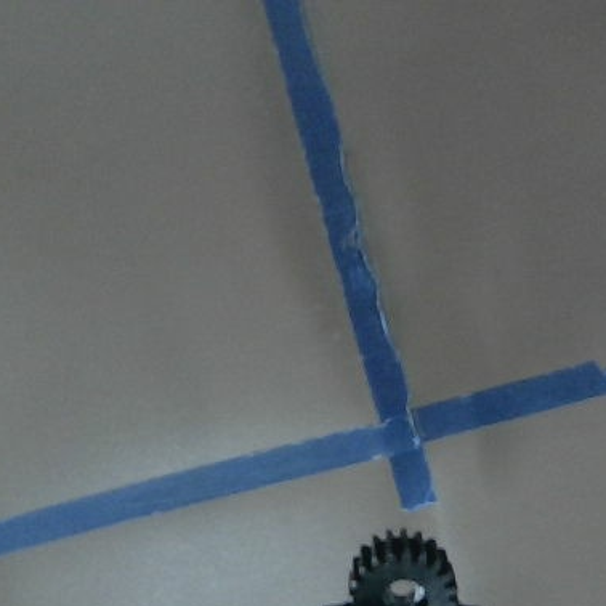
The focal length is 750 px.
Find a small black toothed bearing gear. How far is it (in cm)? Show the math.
Position in the image: (401, 576)
Edges: (352, 595), (455, 582)
Span in pixels = √((455 − 352)² + (595 − 582)²) = 104 px
Actual span ≈ 2.1 cm
Depth = focal length × actual span ÷ span in pixels = 750 × 2.1 ÷ 104 = 15.1 cm
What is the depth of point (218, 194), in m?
0.188
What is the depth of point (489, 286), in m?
0.192
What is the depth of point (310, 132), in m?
0.184
